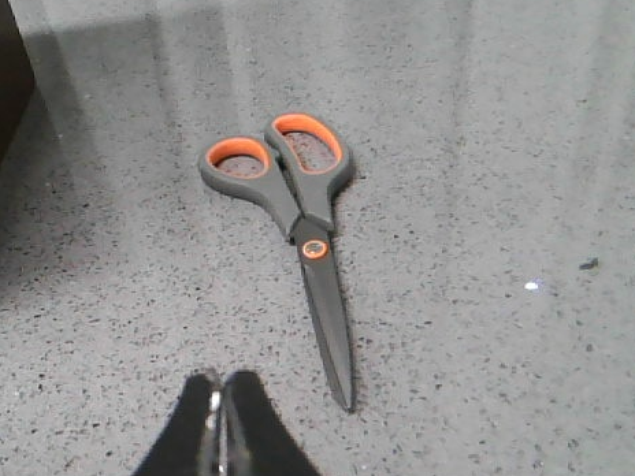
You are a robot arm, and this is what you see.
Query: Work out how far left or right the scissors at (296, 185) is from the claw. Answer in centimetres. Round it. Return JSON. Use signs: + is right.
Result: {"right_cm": 4}
